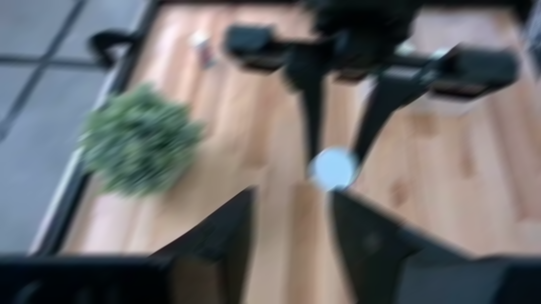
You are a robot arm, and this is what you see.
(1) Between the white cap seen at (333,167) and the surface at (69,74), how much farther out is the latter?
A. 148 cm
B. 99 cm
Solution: A. 148 cm
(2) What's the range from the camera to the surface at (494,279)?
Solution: 4 cm.
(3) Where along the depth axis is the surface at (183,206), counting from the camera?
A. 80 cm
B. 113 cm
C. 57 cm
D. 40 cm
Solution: D. 40 cm
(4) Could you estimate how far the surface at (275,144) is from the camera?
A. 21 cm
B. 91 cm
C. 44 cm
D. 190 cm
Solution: C. 44 cm
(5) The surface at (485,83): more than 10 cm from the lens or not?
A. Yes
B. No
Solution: A. Yes
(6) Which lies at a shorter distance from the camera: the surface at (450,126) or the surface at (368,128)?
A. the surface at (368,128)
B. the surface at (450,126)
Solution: A. the surface at (368,128)
